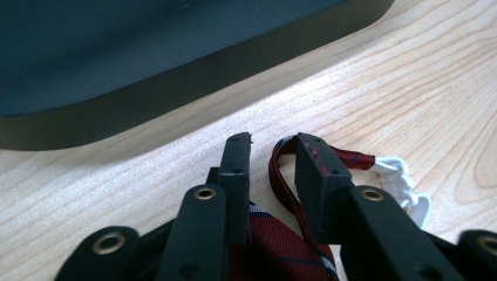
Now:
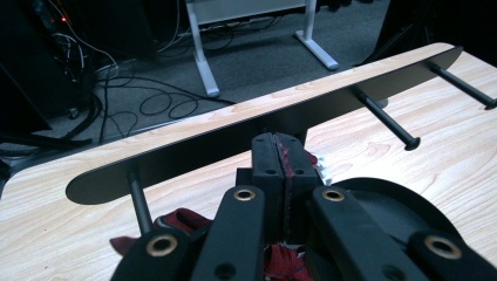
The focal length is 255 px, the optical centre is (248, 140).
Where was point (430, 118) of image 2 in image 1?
out of view
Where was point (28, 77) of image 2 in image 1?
out of view
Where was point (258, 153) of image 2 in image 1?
on the gripper
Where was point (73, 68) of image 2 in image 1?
out of view
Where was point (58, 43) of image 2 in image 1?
out of view
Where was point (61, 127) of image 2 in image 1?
out of view
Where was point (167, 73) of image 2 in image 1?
out of view
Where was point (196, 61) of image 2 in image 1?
out of view
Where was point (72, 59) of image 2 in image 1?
out of view
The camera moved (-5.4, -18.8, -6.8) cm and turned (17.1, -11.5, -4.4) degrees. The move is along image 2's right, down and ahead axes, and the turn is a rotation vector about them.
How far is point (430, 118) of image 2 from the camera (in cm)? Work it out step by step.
Same point in image 1: out of view, so can't triangulate
Depth by eye: about 38.3 cm
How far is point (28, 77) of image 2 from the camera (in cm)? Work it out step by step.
Same point in image 1: out of view, so can't triangulate
Depth by eye: about 117.3 cm
